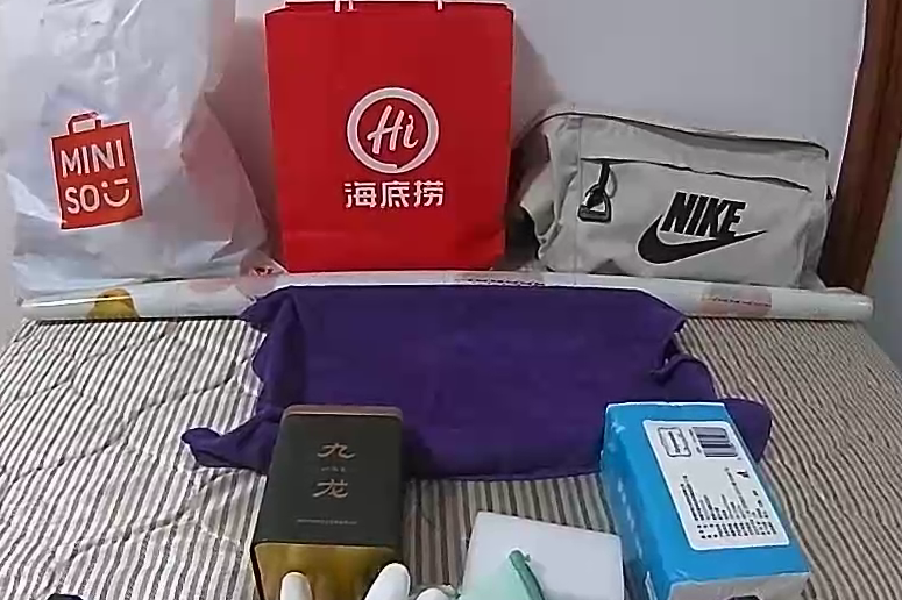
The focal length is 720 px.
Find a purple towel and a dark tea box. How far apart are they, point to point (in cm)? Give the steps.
Purple towel: pixel (498, 379), depth ≈ 57.9 cm
Dark tea box: pixel (331, 521), depth ≈ 37.1 cm
Offset in the image plane ≈ 13.9 cm
Depth offset = 57.9 - 37.1 = 20.8 cm
Total distance = sqrt(offset in the image plane^2 + depth offset^2) = sqrt(13.9^2 + 20.8^2) = 25.0 cm
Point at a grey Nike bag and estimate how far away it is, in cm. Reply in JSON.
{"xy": [615, 195], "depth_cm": 67.2}
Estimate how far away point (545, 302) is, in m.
0.641
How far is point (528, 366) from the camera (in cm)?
59.5
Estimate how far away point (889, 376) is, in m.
0.615
